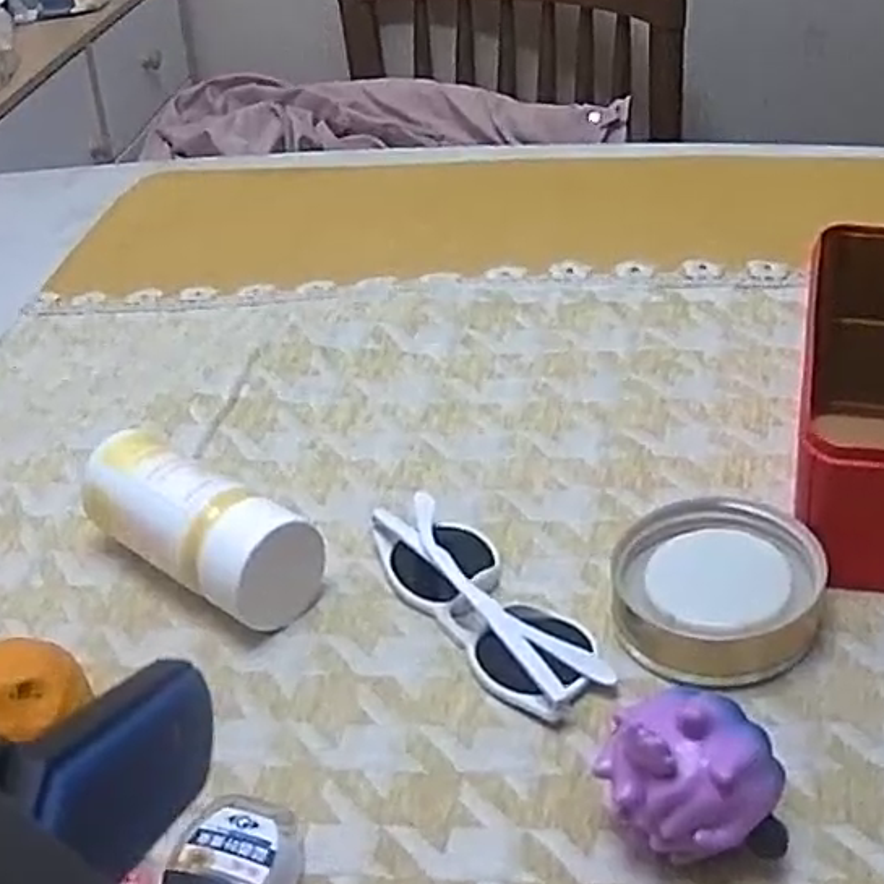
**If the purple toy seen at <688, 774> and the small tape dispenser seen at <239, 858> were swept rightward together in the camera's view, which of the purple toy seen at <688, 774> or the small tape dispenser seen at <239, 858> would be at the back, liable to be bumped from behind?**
the small tape dispenser

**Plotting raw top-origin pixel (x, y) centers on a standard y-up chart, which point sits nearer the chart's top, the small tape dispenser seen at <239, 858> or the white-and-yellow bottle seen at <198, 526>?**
the small tape dispenser

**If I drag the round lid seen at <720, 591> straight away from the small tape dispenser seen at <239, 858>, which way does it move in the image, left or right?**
right

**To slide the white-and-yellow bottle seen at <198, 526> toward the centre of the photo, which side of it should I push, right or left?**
left

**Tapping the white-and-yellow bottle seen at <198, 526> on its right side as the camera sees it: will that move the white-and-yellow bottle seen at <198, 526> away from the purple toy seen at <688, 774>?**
yes

